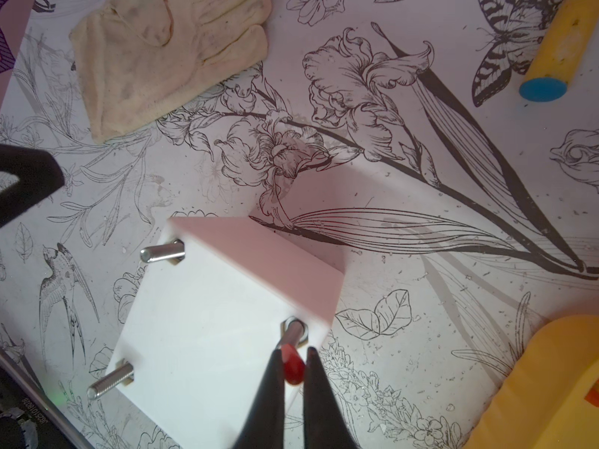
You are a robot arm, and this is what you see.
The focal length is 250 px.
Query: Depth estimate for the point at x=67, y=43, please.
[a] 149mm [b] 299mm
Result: b
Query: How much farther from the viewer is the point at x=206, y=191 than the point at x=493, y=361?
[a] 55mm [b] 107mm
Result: a
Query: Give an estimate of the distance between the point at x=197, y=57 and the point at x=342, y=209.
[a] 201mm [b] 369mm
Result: a
